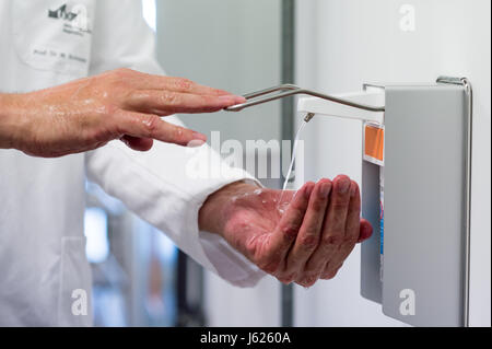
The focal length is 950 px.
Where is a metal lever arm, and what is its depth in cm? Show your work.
Pixel: (293, 92)
Edge pixels: (225, 108), (384, 107)
Size in pixels = √((384 - 225)² + (108 - 107)²) = 159 px
True size ≈ 15.0 cm
Distance = focal length × true size / size in pixels = 950 × 15.0 / 159 = 89.6 cm
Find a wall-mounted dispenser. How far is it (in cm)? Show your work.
Pixel: (409, 193)
Edge pixels: (383, 85), (440, 324)
Size in pixels = √((440 - 383)² + (324 - 85)²) = 246 px
True size ≈ 23.0 cm
Distance = focal length × true size / size in pixels = 950 × 23.0 / 246 = 88.8 cm
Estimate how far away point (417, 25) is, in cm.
103.3
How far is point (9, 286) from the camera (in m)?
1.168
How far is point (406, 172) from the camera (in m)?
0.887
